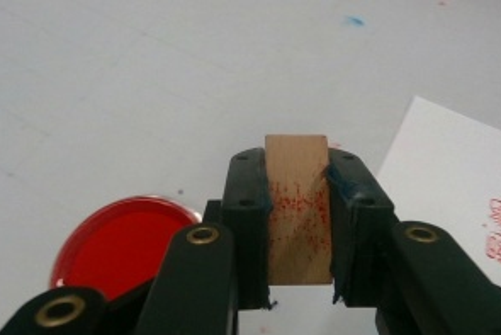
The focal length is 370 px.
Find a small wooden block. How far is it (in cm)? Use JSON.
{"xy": [296, 153], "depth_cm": 10.1}
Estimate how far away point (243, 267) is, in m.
0.084
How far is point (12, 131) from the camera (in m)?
0.214
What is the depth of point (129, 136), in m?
0.209
